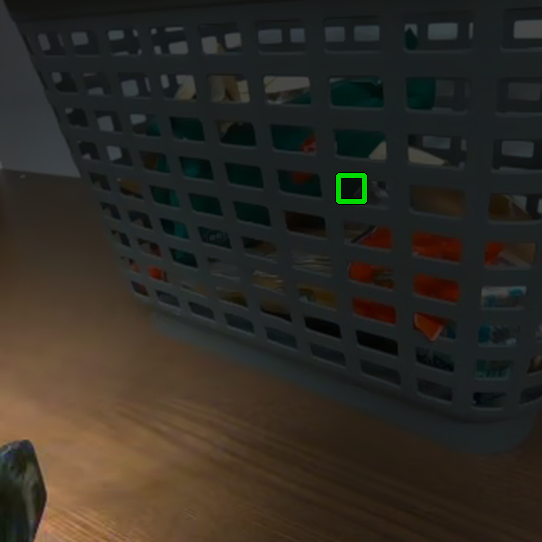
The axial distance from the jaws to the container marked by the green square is 190 mm.
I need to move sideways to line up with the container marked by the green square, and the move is 18 mm to the right.
